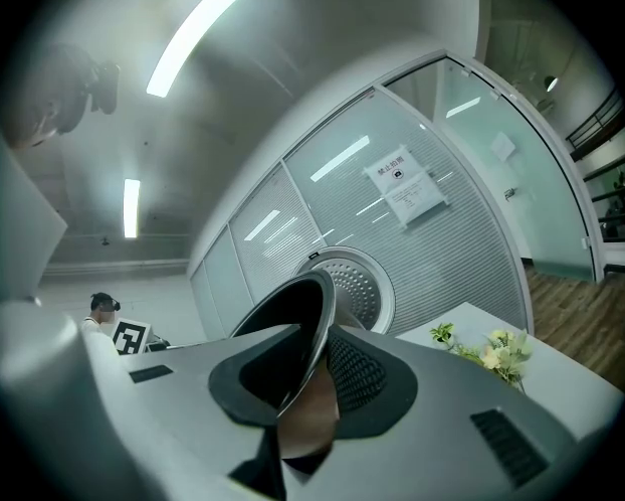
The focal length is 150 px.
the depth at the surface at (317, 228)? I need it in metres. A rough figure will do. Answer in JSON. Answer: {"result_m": 1.16}
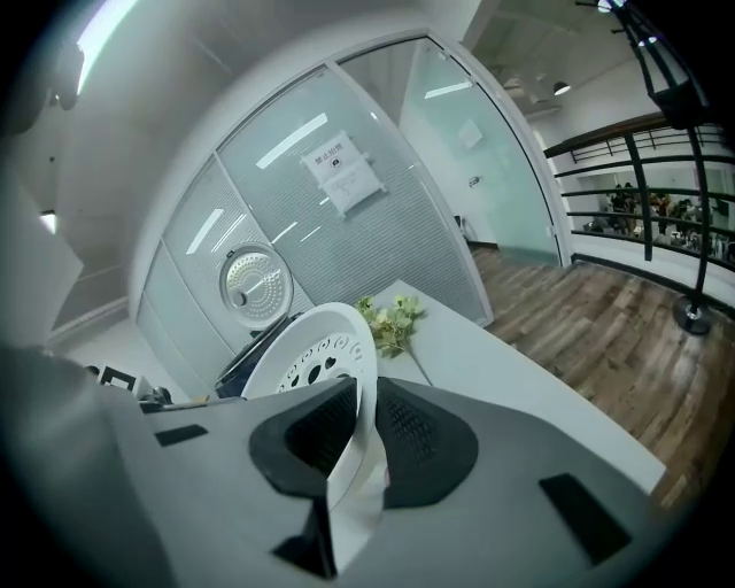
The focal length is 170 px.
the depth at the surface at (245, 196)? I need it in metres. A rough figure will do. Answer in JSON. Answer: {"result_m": 1.00}
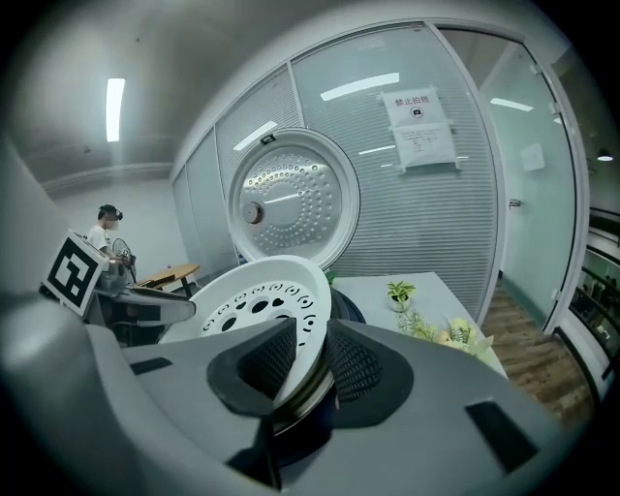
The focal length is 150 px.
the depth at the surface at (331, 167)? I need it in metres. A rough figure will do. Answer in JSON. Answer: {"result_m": 0.21}
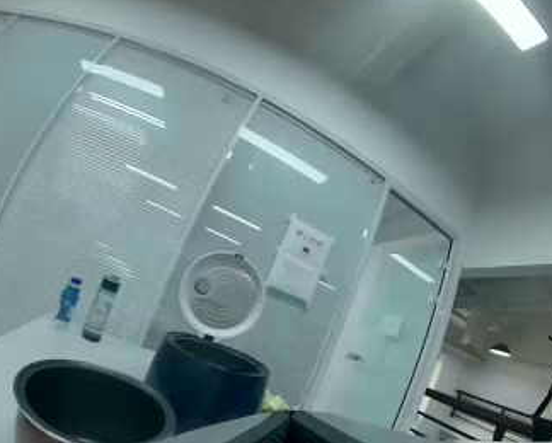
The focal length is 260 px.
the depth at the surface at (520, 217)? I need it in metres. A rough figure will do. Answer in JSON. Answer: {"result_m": 1.79}
